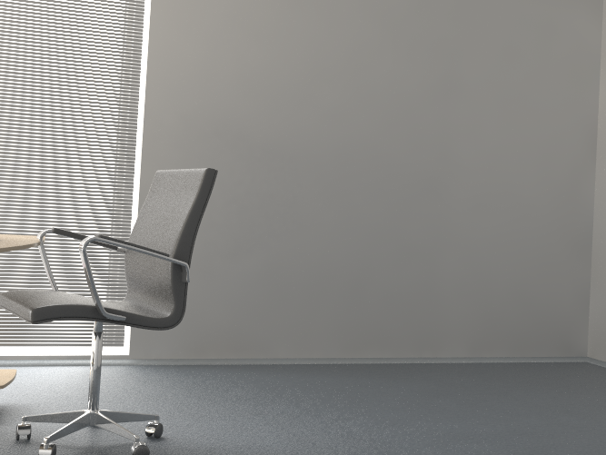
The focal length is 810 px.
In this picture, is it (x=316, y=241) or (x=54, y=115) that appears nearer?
(x=54, y=115)

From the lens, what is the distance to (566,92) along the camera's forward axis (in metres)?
5.45

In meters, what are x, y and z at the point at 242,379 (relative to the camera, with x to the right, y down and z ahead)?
(-0.32, 0.81, 4.33)

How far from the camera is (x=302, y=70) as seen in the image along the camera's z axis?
4.83m

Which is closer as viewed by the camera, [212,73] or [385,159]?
[212,73]

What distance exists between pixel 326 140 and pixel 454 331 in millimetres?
1500

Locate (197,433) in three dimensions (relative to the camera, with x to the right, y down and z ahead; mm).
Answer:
(-419, 818, 3241)

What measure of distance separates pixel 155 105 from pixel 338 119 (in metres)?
1.12

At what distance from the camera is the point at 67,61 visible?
4442 millimetres

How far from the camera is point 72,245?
14.7ft

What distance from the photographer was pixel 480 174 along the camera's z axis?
5.25 m

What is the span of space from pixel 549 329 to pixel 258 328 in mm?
2036

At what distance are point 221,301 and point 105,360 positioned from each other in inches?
28.4

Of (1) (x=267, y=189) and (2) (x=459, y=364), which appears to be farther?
(2) (x=459, y=364)

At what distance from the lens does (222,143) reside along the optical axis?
184 inches

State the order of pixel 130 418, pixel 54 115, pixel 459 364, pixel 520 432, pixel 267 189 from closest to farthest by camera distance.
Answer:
pixel 130 418 < pixel 520 432 < pixel 54 115 < pixel 267 189 < pixel 459 364

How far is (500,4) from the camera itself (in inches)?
207

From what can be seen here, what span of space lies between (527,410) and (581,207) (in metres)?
2.01

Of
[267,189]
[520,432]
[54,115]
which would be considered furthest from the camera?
[267,189]

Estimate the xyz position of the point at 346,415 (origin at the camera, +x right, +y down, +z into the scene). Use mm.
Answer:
(196, 846, 3672)

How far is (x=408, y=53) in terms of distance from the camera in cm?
505

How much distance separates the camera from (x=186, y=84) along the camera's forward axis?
4598mm

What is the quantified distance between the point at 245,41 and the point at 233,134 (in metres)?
0.56
